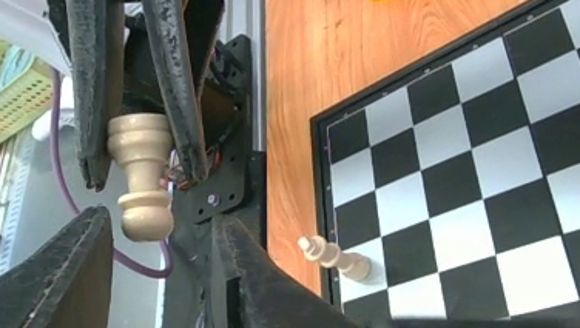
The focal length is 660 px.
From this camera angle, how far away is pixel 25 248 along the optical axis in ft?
2.780

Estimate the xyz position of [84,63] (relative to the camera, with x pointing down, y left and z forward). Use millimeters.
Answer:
(-22, 45, 140)

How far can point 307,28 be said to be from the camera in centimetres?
62.8

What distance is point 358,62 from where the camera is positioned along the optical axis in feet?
1.842

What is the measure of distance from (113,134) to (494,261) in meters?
0.295

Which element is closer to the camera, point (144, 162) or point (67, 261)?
point (67, 261)

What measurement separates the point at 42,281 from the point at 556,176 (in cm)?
34.2

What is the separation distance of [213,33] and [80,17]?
56 mm

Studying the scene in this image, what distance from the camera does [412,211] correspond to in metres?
0.439

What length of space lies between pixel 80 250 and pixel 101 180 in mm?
36

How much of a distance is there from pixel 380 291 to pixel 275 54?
0.294 metres

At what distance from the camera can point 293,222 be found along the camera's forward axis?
1.760 ft

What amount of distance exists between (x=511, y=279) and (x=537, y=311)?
2.2 cm

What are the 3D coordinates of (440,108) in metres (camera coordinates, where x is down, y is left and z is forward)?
(-0.037, -0.097, 0.459)

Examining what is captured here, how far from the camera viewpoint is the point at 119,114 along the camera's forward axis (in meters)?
0.148

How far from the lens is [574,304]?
353 millimetres

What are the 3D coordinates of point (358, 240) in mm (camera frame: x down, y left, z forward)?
(51, -44, 459)

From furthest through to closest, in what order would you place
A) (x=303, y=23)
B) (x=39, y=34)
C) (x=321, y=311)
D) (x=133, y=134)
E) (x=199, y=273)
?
(x=303, y=23), (x=199, y=273), (x=39, y=34), (x=133, y=134), (x=321, y=311)

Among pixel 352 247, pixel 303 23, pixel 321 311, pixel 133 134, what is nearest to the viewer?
pixel 321 311

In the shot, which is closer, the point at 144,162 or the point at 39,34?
the point at 144,162

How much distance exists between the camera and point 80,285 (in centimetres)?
10.2

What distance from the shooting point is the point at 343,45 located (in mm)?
585

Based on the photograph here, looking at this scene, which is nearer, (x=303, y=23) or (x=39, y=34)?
(x=39, y=34)
